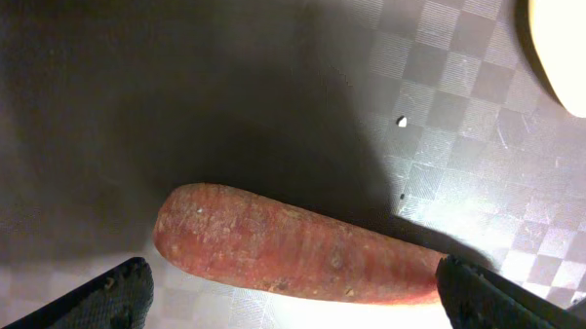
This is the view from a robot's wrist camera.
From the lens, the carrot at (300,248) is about 3.6 inches away.
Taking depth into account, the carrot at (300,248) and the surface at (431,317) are 2.9 inches apart.
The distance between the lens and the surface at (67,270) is 4.2 inches.
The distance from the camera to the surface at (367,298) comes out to 3.9 inches.
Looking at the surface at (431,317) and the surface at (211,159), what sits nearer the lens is the surface at (211,159).
